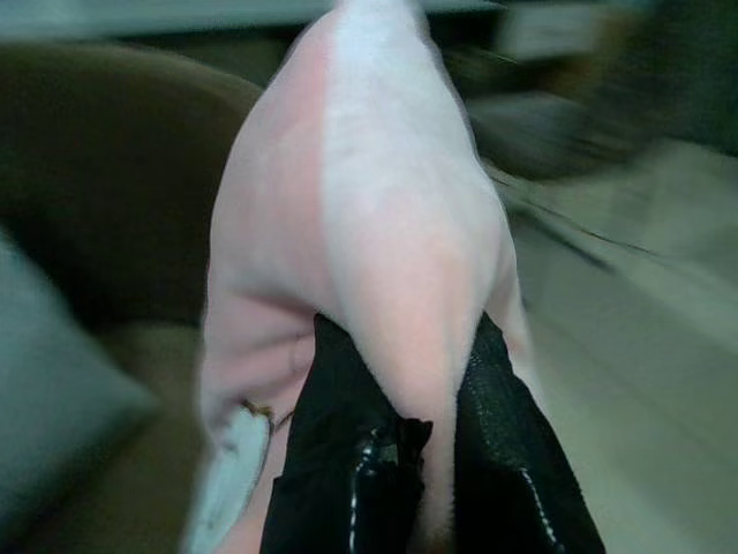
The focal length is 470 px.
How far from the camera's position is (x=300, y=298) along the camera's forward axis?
0.292 ft

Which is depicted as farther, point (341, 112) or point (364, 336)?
point (341, 112)

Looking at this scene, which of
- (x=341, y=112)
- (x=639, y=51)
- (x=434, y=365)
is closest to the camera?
(x=434, y=365)

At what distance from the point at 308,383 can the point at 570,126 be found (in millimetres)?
998

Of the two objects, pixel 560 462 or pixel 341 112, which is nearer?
pixel 560 462

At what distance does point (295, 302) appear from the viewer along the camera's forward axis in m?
0.09

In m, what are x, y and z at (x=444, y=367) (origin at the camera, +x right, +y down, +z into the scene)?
(0.010, 0.012, 0.060)

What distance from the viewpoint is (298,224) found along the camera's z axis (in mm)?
82

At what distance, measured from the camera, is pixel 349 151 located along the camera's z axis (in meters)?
0.09

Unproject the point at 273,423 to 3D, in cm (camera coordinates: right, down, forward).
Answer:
(-2.2, 3.6, 11.3)

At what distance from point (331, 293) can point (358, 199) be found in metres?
0.02

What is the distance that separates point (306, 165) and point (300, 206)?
0.01 metres

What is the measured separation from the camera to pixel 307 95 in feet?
0.35

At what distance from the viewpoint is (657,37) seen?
81.4 cm

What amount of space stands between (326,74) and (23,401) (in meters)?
0.45

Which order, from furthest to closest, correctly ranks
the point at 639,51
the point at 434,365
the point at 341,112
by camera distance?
the point at 639,51 > the point at 341,112 > the point at 434,365

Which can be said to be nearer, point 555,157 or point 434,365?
point 434,365

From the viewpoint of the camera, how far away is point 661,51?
82.9 cm

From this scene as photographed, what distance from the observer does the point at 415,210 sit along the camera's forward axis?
7.1 cm

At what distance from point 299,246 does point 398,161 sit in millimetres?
23

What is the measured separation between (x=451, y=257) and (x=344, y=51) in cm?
7.9

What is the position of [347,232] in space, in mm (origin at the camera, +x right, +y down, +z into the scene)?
(-3, -6, 71)

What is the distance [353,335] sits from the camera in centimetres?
6.5
